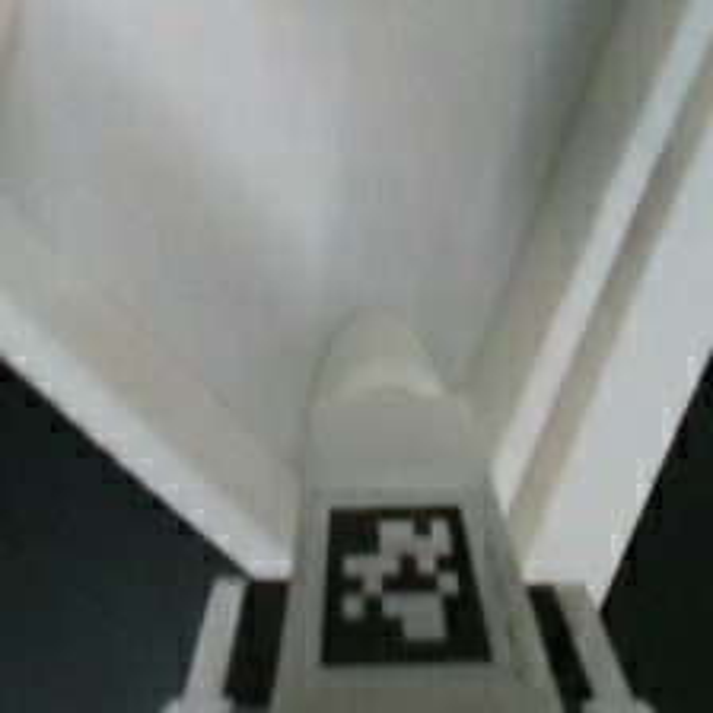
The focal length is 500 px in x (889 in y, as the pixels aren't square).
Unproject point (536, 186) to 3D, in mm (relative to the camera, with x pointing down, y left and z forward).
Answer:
(-24, -45, 130)

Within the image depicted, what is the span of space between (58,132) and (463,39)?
9.7cm

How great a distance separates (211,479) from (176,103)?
0.168 ft

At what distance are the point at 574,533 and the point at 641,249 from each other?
0.127 feet

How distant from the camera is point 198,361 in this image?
0.129m

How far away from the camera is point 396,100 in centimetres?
12.4

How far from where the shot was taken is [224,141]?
0.122 meters

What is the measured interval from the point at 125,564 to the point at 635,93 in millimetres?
142

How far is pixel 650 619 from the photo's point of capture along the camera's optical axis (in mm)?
155

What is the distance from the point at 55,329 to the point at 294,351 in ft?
0.174

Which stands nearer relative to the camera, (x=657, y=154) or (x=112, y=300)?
(x=657, y=154)

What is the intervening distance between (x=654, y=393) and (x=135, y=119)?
124mm

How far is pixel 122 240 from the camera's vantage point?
0.404 ft

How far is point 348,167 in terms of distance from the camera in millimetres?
125

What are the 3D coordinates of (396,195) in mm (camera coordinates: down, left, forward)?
(-22, -9, 127)

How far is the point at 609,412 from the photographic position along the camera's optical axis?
0.113 metres

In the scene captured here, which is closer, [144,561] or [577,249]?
[577,249]

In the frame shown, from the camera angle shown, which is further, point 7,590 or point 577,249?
point 7,590

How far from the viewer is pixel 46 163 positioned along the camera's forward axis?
4.68 inches

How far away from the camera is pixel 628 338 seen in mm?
111

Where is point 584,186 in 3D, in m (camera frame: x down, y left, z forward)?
(-0.021, -0.051, 0.115)
